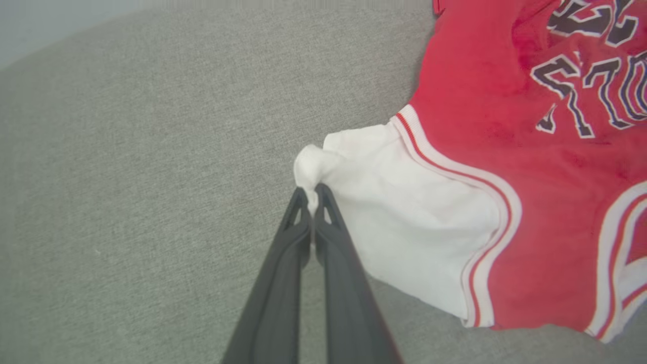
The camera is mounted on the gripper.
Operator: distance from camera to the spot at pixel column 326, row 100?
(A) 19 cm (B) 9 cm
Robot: (A)
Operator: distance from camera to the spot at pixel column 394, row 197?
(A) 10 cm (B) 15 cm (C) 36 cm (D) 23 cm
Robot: (B)
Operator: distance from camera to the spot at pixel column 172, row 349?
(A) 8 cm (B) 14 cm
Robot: (B)
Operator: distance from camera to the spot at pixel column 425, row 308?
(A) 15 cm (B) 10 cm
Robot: (A)
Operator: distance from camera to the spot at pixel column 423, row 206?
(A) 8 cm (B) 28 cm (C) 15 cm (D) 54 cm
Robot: (C)
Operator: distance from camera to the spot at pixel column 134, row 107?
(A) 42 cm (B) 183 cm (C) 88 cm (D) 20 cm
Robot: (D)
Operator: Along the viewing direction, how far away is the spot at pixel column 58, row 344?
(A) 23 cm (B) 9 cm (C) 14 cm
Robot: (C)
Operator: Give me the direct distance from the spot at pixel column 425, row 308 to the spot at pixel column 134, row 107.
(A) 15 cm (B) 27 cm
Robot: (B)
